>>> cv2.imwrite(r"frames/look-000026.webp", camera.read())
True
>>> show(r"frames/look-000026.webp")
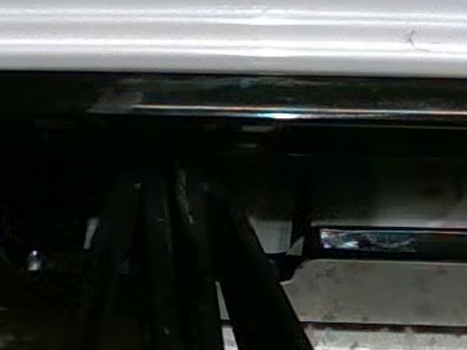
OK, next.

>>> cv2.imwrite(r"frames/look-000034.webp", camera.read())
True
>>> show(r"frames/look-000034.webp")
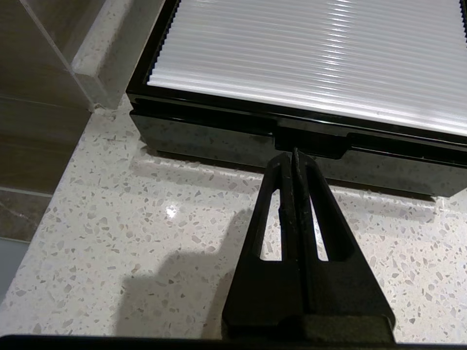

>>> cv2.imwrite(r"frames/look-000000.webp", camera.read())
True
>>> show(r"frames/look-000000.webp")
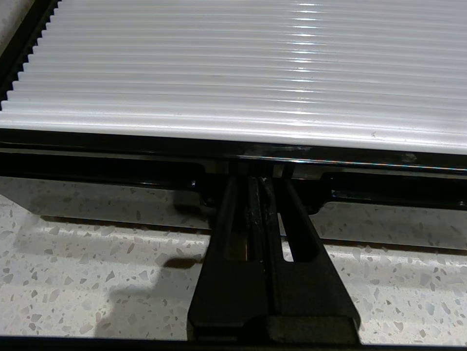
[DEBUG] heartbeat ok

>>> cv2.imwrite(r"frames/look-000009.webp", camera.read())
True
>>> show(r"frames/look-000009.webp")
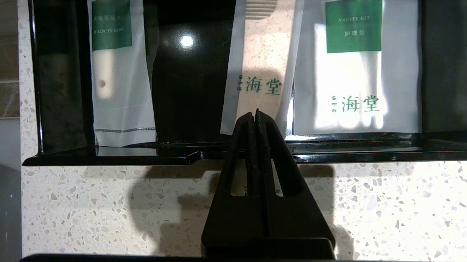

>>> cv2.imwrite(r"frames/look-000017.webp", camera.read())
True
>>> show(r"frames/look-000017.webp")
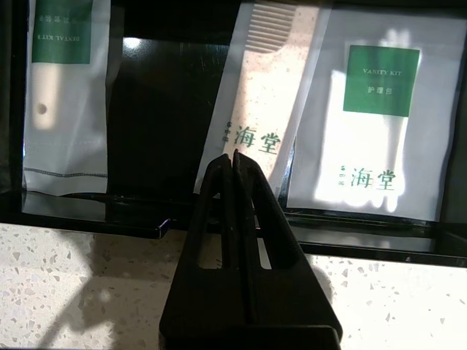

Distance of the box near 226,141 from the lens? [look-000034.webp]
Approximately 195 mm
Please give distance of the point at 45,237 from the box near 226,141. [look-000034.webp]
Approximately 130 mm
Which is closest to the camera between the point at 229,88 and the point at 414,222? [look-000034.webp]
The point at 229,88
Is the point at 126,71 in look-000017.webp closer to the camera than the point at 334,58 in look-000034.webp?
Yes
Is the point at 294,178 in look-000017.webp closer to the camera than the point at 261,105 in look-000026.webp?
No
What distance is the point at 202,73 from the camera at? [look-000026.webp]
Approximately 106 mm
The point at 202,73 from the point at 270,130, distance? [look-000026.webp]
Approximately 12 mm
